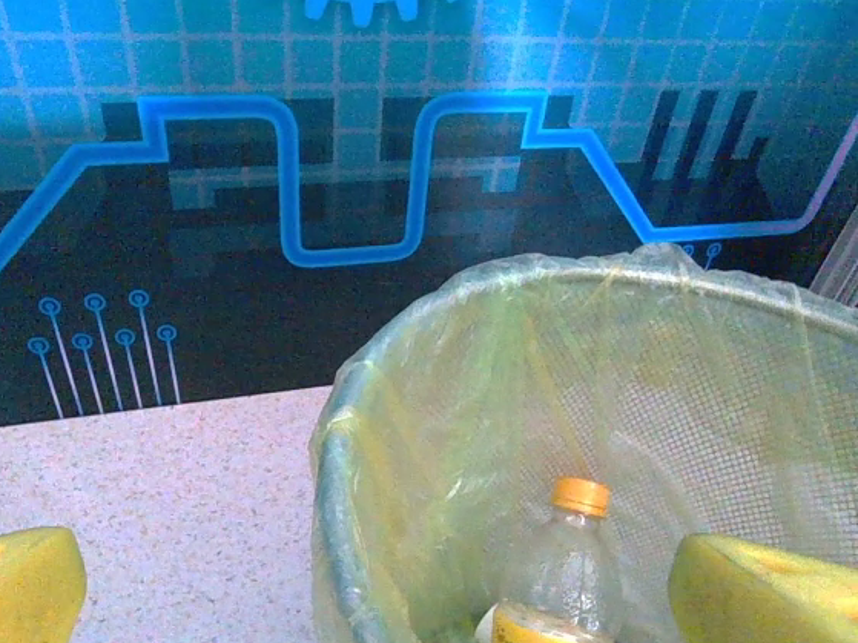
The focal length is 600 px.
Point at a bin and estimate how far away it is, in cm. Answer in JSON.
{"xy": [676, 382], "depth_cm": 30.2}
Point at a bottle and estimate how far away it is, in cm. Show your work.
Position in the image: (556, 619)
Endpoints: (502, 590), (620, 607)
Span in pixels = √((620 - 502)² + (607 - 590)²) = 119 px
True span ≈ 6.2 cm
Distance = focal length · true span / span in pixels = 600 · 6.2 / 119 = 31.3 cm
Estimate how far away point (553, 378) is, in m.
0.309
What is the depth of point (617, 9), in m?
0.485
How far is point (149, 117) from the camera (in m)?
0.445
